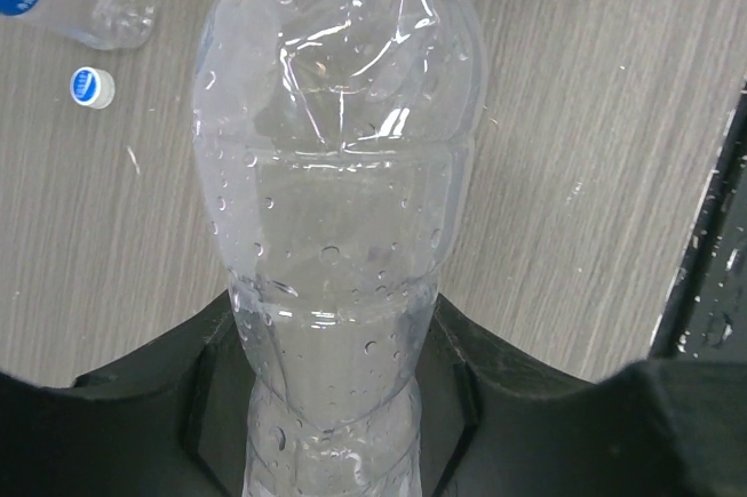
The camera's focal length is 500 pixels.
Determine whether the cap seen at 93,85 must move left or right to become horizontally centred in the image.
right
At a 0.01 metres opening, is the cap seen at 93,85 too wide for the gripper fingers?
yes
